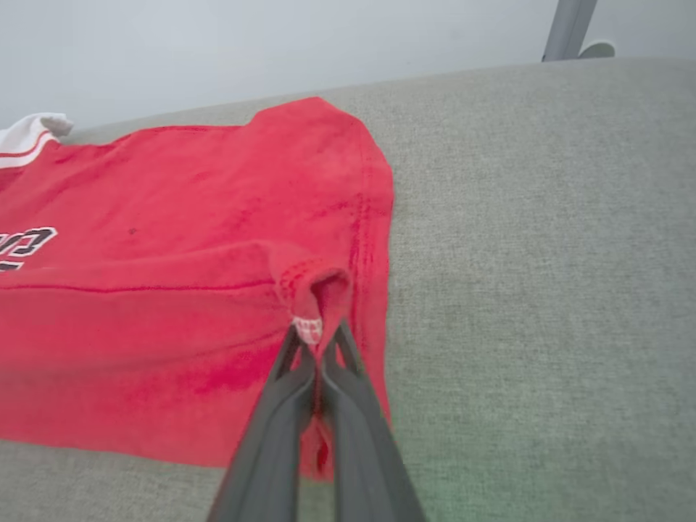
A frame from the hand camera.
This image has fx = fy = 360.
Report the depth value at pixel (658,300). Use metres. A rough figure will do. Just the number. 0.17
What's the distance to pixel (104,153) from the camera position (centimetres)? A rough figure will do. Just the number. 27
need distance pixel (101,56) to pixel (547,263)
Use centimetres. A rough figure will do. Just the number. 55
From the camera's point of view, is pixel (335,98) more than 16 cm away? Yes
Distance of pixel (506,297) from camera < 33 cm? Yes
